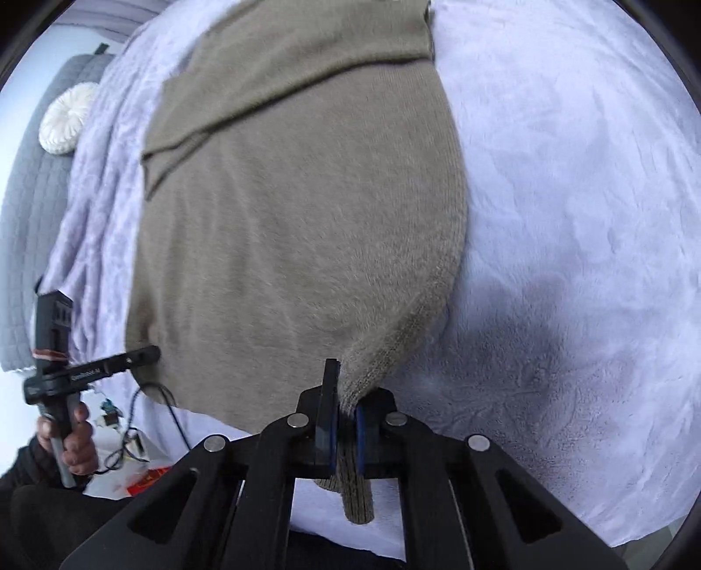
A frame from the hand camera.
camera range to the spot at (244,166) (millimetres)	170
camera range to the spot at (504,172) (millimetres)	101
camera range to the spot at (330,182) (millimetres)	142
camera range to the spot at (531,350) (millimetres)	97
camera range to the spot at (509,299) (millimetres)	103
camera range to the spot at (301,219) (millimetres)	150
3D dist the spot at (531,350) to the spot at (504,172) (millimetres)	84
